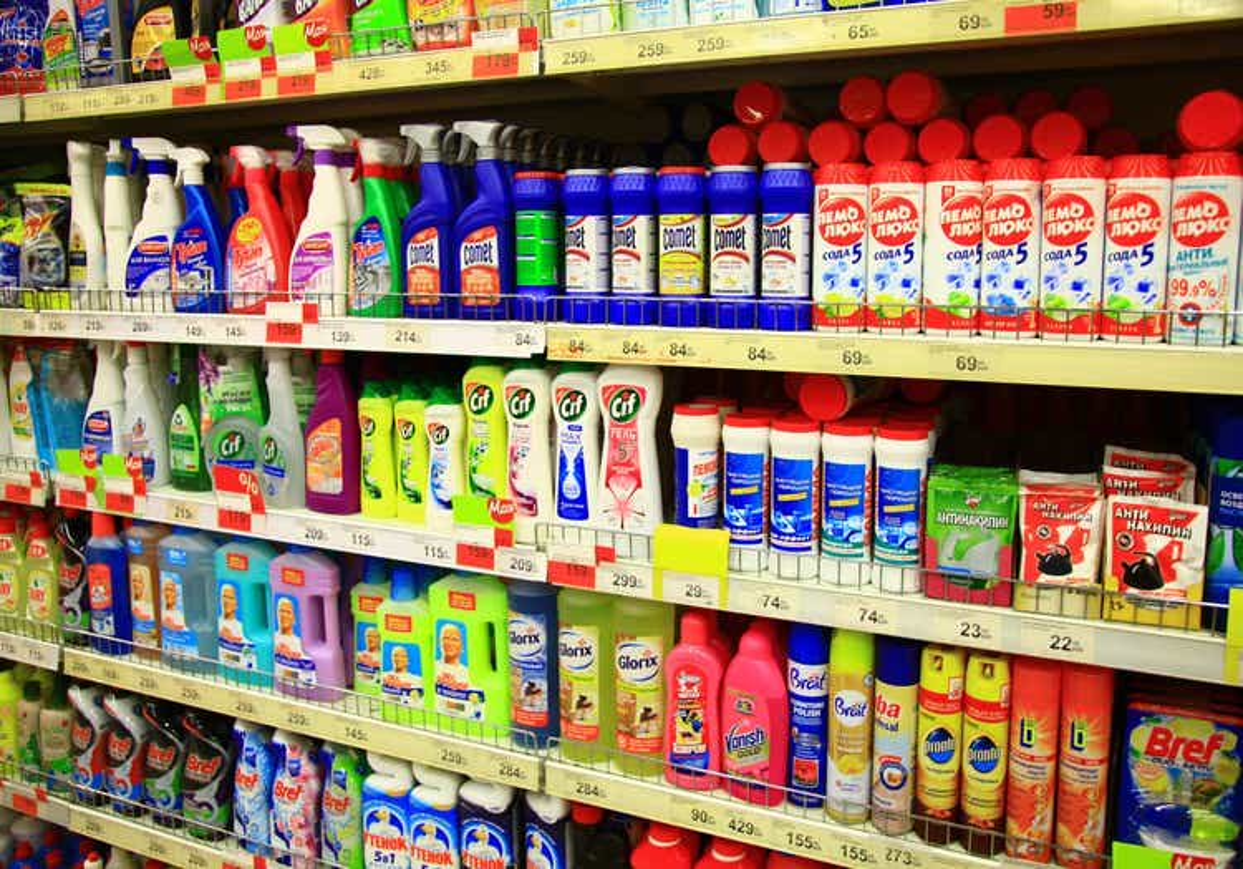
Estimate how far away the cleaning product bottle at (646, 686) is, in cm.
178.2
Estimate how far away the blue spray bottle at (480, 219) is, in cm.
183.1
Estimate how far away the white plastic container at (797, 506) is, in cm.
162.3
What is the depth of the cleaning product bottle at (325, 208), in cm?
200.0
